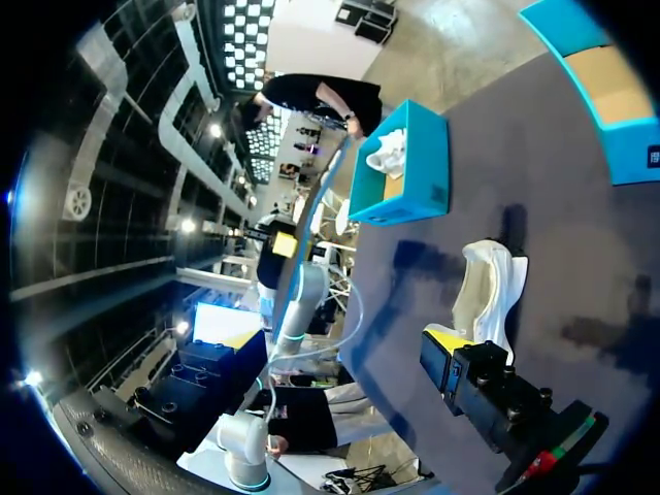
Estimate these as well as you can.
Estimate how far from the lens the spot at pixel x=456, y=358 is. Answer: 73 mm, roughly.
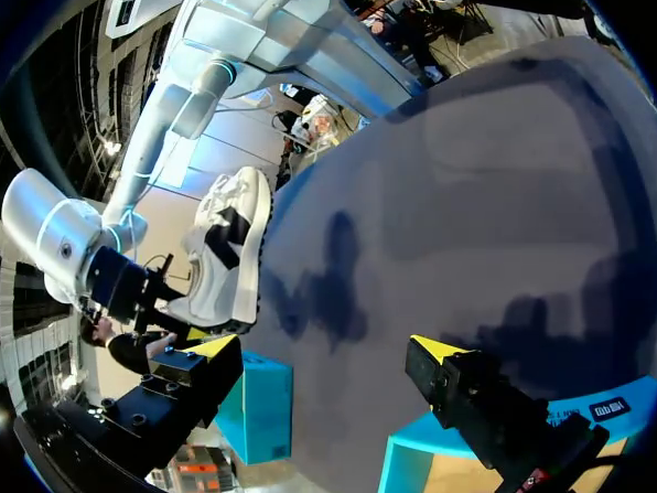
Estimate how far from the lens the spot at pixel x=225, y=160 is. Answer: 2358 mm, roughly.
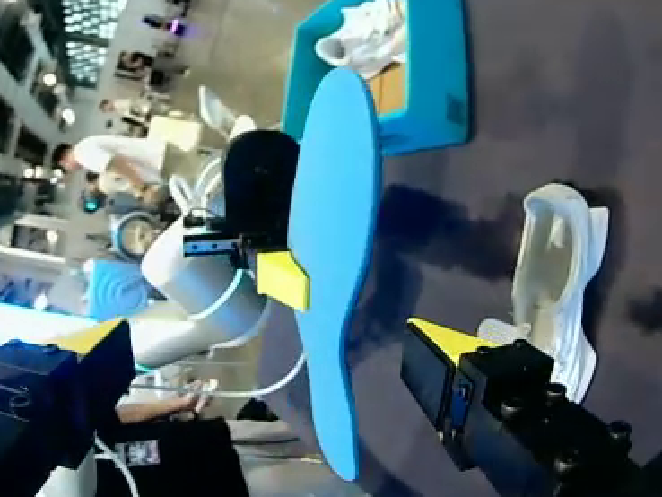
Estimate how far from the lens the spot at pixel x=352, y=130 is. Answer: 168 mm, roughly.
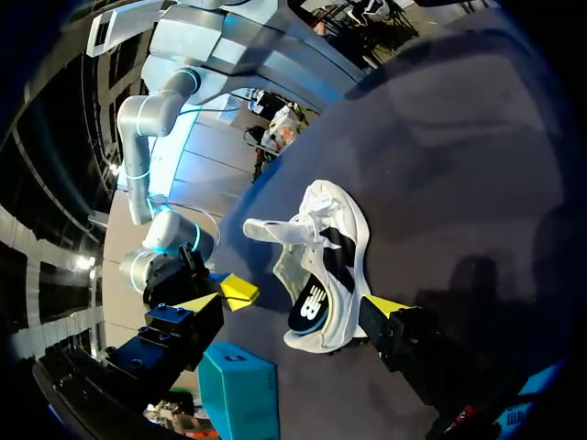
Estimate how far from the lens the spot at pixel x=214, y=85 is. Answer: 542 mm, roughly.
